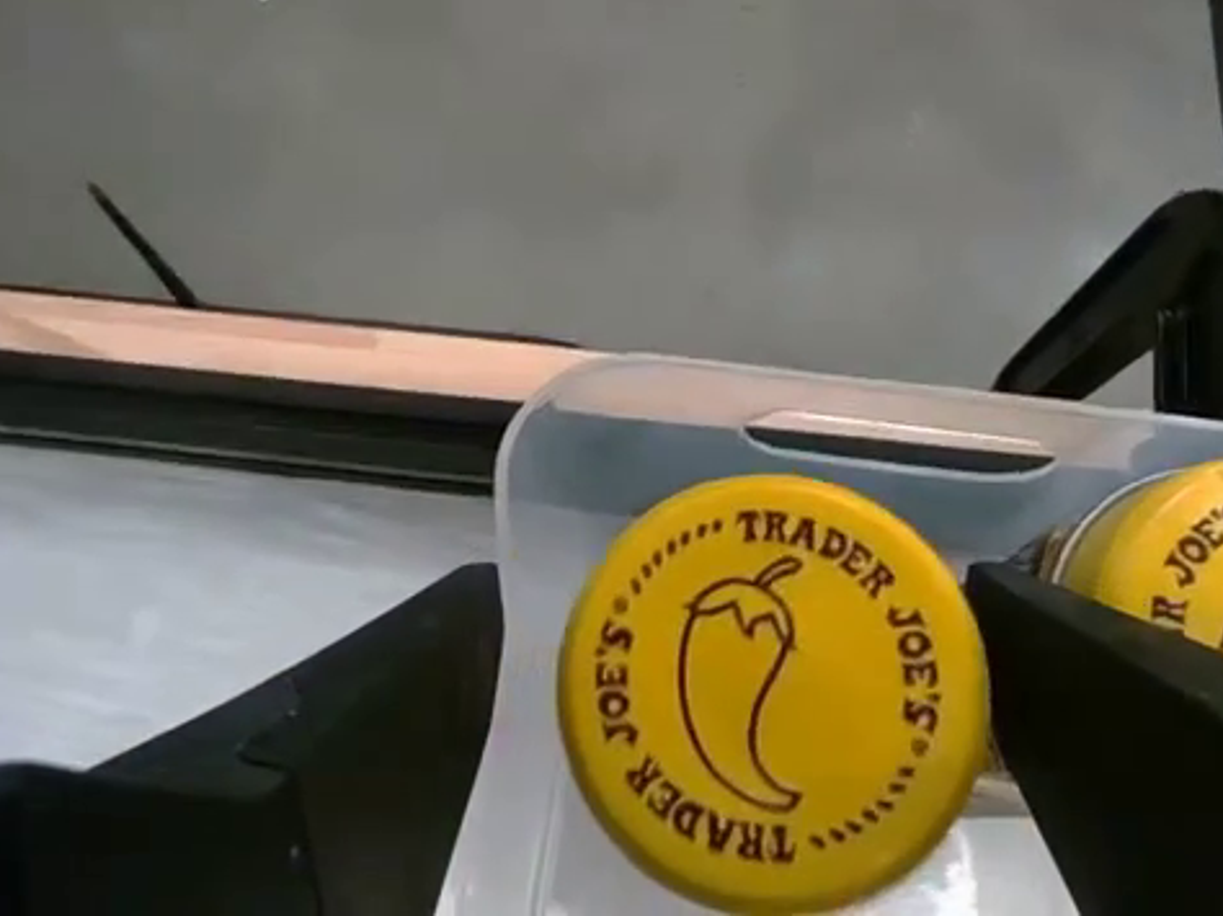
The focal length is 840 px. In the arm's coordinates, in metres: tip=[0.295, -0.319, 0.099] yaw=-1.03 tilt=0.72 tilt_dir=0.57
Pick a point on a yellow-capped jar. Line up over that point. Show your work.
Yellow-capped jar: pixel (775, 690)
Where the gripper would land: (741, 597)
Error right in the picture ~ 0.003 m
Error up in the picture ~ -0.013 m
Picture right, in the arm's axes = (cos(yaw), sin(yaw)) = (cos(-1.03), sin(-1.03)) = (0.515, -0.857)
Picture up, in the arm's axes = (-sin(yaw), cos(yaw)) = (0.857, 0.515)
Move = error right * picture right + error up * picture up = 0.003 * (0.515, -0.857) + (-0.013) * (0.857, 0.515) = (-0.010, -0.009) m
Target = tip + move = (0.295, -0.319) + (-0.010, -0.009) = (0.285, -0.328) m
Distance to move = sqrt((-0.010)**2 + (-0.009)**2) = 0.013 m
Lined up already (within 0.02 m)? 0.013 < 0.02, so yes
